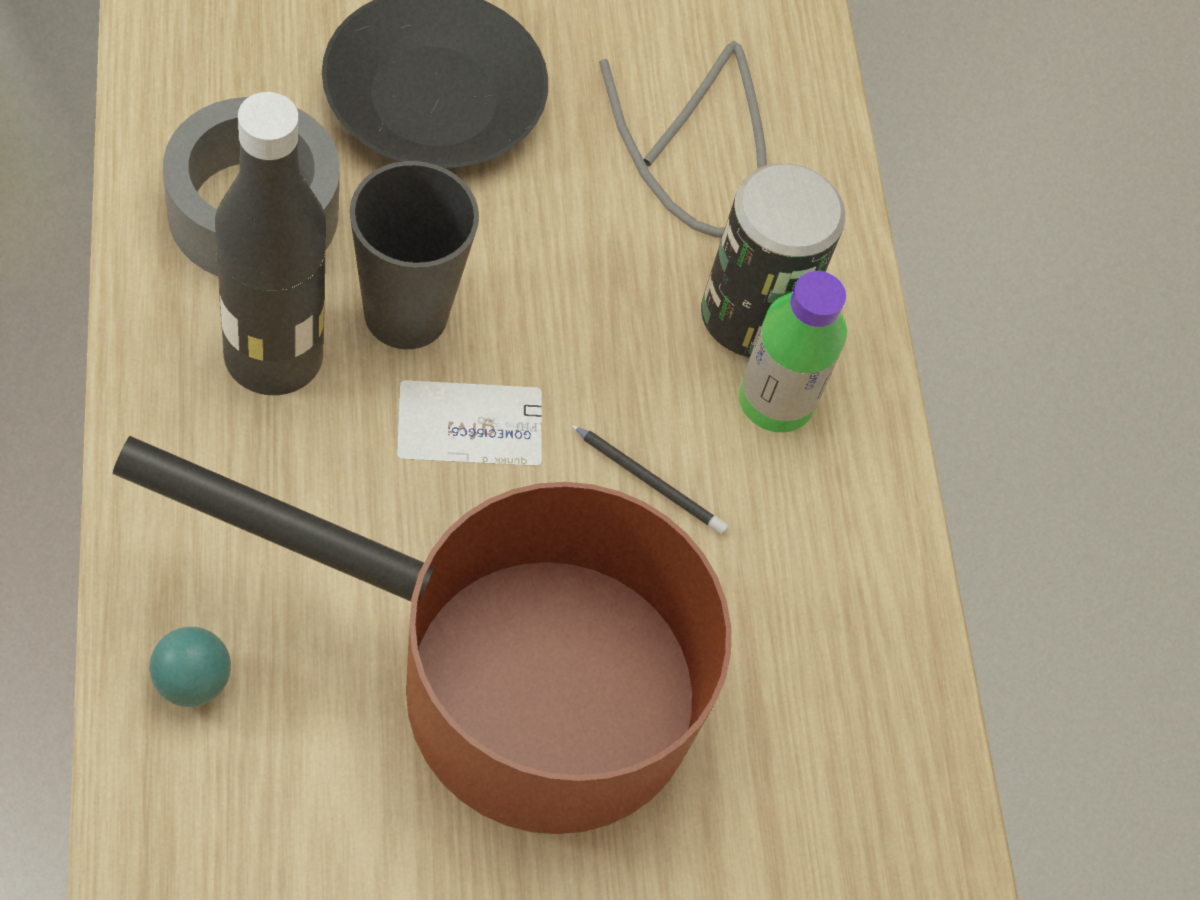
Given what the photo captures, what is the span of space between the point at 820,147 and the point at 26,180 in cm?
97.7

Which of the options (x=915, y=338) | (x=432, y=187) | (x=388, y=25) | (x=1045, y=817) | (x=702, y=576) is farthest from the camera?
(x=915, y=338)

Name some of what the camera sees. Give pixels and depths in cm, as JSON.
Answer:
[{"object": "plate", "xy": [435, 80], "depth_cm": 132.2}]

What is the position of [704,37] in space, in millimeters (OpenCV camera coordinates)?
(72, -284, 1376)

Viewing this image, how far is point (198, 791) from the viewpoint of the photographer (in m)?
1.076

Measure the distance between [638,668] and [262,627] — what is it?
0.214m

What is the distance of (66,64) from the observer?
2.073 m

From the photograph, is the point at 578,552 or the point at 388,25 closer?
the point at 578,552

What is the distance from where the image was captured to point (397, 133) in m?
1.298

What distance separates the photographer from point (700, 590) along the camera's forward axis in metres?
1.093

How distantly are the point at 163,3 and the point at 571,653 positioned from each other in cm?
53.0

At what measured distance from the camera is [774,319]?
1161 millimetres

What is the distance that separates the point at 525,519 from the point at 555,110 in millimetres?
342

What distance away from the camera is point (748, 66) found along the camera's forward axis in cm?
136.3

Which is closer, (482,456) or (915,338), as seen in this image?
(482,456)

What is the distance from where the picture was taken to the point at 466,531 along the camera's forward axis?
3.553ft

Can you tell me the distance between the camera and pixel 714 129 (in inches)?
52.69

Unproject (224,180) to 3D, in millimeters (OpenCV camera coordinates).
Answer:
(-238, -171, 1267)
